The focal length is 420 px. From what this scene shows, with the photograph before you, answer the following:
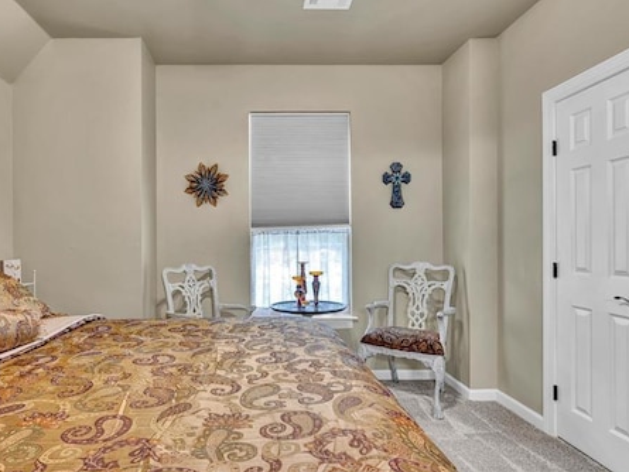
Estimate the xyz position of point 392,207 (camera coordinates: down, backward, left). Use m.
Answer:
(-0.27, -4.02, -0.72)

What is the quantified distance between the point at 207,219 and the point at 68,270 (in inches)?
48.6

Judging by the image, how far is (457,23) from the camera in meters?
3.29

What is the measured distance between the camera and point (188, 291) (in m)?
3.56

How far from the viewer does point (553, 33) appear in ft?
9.62

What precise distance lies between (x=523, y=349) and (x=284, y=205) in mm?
2265

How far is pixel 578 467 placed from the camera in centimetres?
251

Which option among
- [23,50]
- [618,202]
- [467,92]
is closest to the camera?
[618,202]

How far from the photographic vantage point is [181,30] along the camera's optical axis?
10.3 feet

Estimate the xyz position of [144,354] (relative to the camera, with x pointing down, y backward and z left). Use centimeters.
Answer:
(48, -161, 69)

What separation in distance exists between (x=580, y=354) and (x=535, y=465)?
0.73 metres

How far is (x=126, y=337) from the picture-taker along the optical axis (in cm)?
191

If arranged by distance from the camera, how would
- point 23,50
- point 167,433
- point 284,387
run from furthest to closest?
point 23,50, point 284,387, point 167,433

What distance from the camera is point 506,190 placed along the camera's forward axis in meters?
3.44

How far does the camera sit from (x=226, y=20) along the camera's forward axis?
3.03m

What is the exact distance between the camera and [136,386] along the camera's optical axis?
1.24m

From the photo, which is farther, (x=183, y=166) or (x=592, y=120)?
(x=183, y=166)

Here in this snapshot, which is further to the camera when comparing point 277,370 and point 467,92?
point 467,92

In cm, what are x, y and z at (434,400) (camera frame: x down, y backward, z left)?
(125, -322, -89)

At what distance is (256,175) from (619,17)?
2.71m

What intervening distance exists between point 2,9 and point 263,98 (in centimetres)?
205

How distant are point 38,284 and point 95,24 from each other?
2045mm

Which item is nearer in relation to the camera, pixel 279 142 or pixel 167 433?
pixel 167 433
